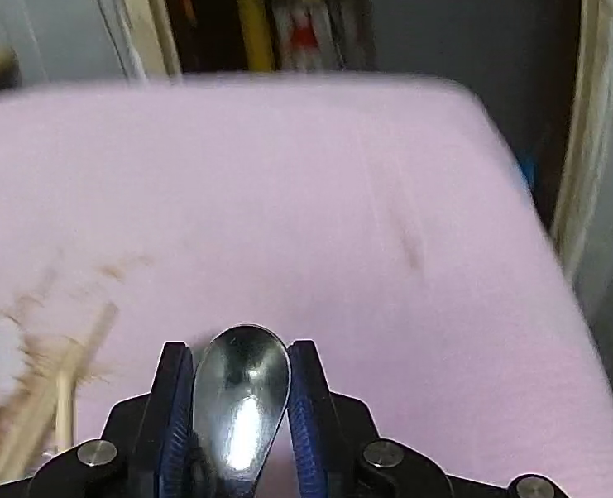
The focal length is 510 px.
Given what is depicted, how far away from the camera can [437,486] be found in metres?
0.074

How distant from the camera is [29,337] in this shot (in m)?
0.204

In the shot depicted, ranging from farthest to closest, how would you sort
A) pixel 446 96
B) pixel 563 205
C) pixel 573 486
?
pixel 563 205 > pixel 446 96 > pixel 573 486

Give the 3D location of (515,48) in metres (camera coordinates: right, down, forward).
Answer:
(0.492, -0.444, 1.030)

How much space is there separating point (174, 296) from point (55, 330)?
2.28 inches

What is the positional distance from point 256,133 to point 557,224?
2.637 feet

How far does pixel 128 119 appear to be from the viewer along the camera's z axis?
1.158 feet

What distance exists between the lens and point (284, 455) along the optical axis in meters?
0.159

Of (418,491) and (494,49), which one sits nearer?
(418,491)

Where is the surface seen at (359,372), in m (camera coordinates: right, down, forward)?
(0.020, 0.045, 0.181)

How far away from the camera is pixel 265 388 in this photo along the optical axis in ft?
0.393

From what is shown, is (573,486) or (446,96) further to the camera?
(446,96)

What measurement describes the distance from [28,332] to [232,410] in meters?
0.142

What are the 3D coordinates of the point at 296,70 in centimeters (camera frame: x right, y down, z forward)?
(-2.3, -59.3, 163.0)

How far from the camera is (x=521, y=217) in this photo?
245mm

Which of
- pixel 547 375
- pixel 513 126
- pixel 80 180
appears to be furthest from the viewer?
pixel 513 126

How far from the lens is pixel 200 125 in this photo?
33.7 cm

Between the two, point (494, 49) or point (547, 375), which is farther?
point (494, 49)

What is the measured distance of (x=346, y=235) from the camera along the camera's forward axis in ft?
0.789

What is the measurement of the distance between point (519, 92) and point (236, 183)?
103.4 centimetres

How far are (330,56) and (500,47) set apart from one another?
71.6 centimetres

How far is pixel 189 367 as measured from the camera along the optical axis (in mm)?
114

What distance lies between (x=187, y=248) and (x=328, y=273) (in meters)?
0.072
